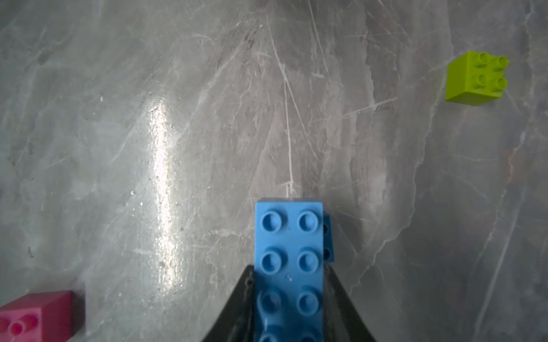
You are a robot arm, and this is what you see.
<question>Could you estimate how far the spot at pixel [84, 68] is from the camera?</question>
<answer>Roughly 15.0cm</answer>
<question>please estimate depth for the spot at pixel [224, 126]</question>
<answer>Roughly 15.6cm</answer>
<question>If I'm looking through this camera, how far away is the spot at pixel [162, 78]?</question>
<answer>Roughly 15.4cm</answer>
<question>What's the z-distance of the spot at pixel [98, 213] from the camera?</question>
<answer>Roughly 14.5cm</answer>
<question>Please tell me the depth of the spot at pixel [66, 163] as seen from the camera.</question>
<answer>Roughly 14.5cm</answer>
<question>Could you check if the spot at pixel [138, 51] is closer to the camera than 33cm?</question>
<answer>Yes</answer>
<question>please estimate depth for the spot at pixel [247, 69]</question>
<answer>Roughly 16.0cm</answer>
